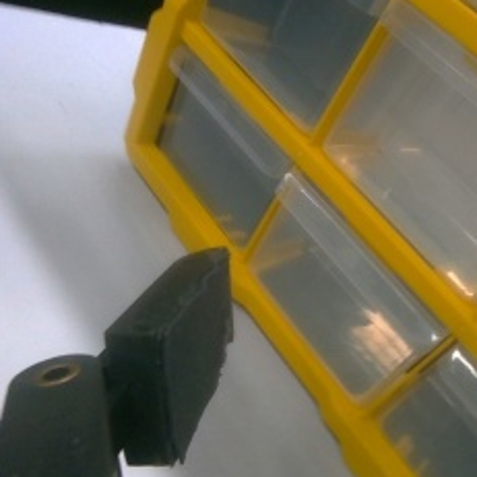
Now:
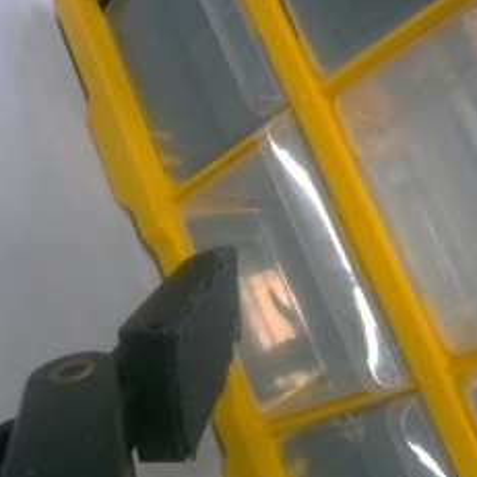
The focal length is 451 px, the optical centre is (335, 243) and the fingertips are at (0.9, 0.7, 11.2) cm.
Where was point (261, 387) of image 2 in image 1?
[353, 382]
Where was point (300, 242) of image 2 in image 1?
[335, 263]
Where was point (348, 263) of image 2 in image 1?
[375, 264]
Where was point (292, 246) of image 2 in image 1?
[335, 269]
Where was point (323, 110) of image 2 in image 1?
[316, 157]
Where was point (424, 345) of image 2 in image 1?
[447, 303]
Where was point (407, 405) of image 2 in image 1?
[453, 355]
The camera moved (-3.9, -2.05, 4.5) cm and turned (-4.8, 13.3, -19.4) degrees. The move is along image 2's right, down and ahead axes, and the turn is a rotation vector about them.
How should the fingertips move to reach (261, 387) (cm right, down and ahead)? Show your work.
Same point in image 1: (353, 382)
Lens distortion: small
With the camera's turn undone = (353, 382) rotated by (4.8, -13.3, 19.4) degrees = (208, 326)
Shift in y = 326 - 387 = -61 px
Pixels from centre = 326 - 243 = 83 px
Depth = (focal length × move down - pixels from centre × move ahead) / shift = (451 × (-2.05) - 83 × 4.5) / (-61) = (-924.55 - 373.5) / (-61) = -1298.05 / (-61) = 21.3 cm
Right of the camera = (x - centre x) × depth / focal length = (261 - 335) × 21.3 / 451 = -3.5 cm
Down from the camera = (y - centre y) × depth / focal length = (387 - 243) × 21.3 / 451 = 6.8 cm
Offset = (right, down, depth) - fingertips = (-3.5, 6.8, 21.3) - (0.9, 0.7, 11.2) = (-4.4, 6.1, 10.1) cm
Is that point where the fingertips would close? no
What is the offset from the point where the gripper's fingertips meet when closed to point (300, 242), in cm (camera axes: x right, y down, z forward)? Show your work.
Same point in image 1: (335, 263)
Lens distortion: small
With the camera's turn undone = (335, 263) rotated by (4.8, -13.3, 19.4) degrees = (230, 207)
Shift in x = 230 - 300 = -70 px
Pixels from centre = 230 - 335 = -105 px
Depth = (focal length × move right - pixels from centre × move ahead) / shift = (451 × (-3.9) - (-105) × 4.5) / (-70) = (-1758.9 - (-472.5)) / (-70) = -1286.4 / (-70) = 18.4 cm
Right of the camera = (x - centre x) × depth / focal length = (300 - 335) × 18.4 / 451 = -1.4 cm
Down from the camera = (y - centre y) × depth / focal length = (242 - 243) × 18.4 / 451 = 0.0 cm
Offset = (right, down, depth) - fingertips = (-1.4, 0.0, 18.4) - (0.9, 0.7, 11.2) = (-2.3, -0.7, 7.2) cm
Is that point where the fingertips would close? no
